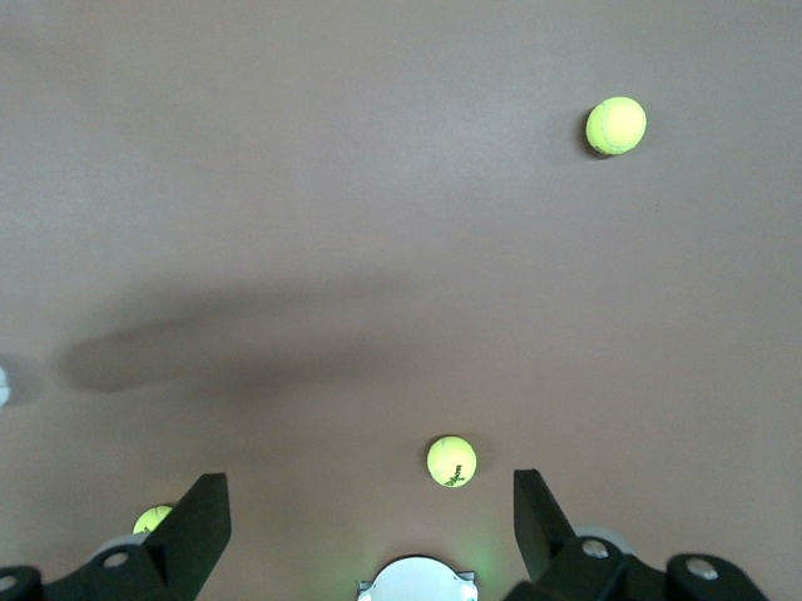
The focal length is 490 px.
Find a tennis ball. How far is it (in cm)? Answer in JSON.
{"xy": [617, 122], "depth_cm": 55.8}
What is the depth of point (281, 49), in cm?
59.9
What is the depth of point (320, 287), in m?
0.66
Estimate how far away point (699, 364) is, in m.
0.68
